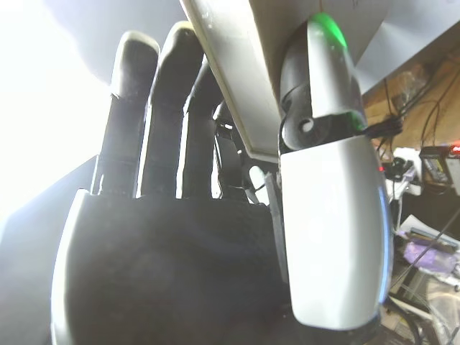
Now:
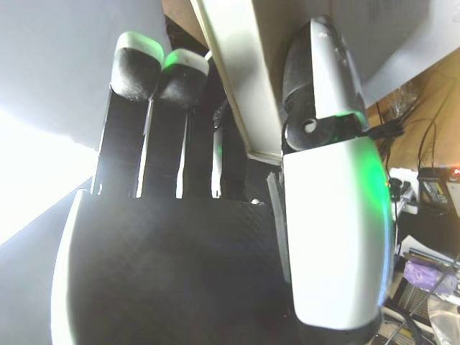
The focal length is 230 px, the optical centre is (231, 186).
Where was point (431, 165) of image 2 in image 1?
[432, 144]
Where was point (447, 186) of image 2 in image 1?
[446, 162]
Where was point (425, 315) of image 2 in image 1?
[426, 304]
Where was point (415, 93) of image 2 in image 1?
[425, 79]
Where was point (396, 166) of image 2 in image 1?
[401, 146]
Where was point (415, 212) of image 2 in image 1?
[419, 193]
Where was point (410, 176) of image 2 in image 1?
[413, 155]
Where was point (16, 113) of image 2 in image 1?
[85, 59]
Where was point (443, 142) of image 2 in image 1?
[445, 123]
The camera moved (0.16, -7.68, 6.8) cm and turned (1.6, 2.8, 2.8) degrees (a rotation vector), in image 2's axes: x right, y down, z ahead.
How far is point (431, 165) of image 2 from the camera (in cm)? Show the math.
Match in image 1: (432, 144)
Lens distortion: too large to triangulate
Depth: about 59.4 cm
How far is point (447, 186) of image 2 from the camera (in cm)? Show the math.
Match in image 1: (446, 162)
Lens distortion: too large to triangulate
Depth: about 56.0 cm
